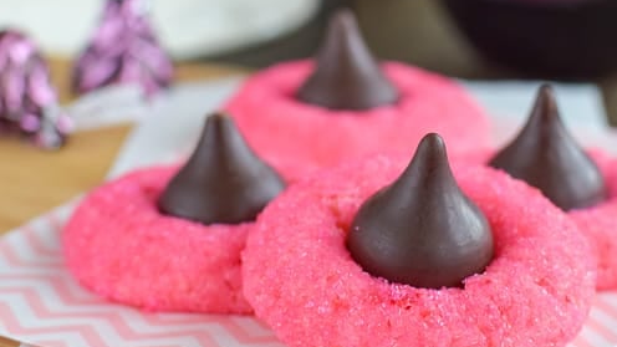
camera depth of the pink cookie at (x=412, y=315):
0.390 m
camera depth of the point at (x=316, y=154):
0.466 m
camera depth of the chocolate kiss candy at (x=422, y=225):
0.396 m
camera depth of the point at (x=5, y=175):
0.473 m
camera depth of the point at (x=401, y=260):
0.397 m
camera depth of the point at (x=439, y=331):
0.388 m
